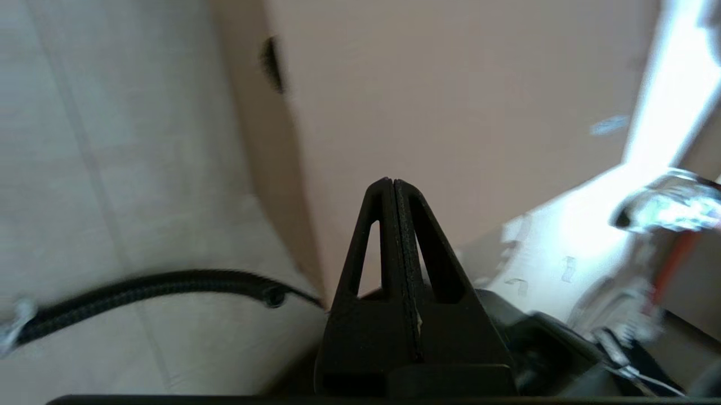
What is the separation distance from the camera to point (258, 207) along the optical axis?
33.8 centimetres

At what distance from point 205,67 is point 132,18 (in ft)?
0.164

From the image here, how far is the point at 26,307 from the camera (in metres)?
0.274

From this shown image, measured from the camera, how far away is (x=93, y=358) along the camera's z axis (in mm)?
323

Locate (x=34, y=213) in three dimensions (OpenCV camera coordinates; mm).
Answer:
(-224, 4, 248)

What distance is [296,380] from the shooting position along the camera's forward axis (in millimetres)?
492

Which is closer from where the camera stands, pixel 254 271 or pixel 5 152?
pixel 5 152

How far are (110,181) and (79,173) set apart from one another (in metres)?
0.019

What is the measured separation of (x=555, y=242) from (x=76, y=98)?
2.554ft

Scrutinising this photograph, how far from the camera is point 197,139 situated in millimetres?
281

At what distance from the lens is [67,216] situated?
0.851ft

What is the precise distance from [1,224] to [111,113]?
0.339 feet

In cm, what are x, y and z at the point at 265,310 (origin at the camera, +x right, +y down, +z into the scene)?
(-10.8, 11.6, 41.2)

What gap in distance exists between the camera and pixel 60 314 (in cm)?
28.2

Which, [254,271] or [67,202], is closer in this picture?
[67,202]

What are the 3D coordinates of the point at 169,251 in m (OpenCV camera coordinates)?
(-0.164, 0.038, 0.313)

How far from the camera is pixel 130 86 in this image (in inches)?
9.56

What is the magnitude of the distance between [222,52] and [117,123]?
8.7 centimetres

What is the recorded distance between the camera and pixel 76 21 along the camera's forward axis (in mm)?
214

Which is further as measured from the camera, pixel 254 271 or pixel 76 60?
pixel 254 271

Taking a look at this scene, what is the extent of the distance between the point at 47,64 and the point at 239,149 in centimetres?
12.8
